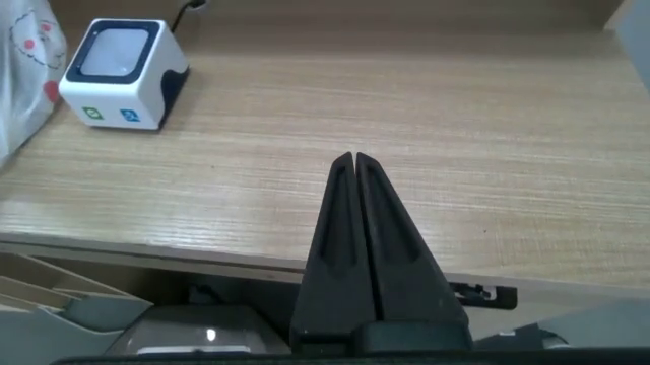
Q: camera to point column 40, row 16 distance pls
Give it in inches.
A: Estimated at 15.8 inches.
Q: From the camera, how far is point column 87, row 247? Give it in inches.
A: It's roughly 13.2 inches from the lens.
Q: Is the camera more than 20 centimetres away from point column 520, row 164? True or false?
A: True
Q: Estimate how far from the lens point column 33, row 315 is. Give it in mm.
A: Roughly 980 millimetres.
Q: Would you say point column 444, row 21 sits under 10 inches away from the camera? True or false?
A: False
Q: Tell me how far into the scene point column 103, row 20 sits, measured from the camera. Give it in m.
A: 0.381 metres, roughly.
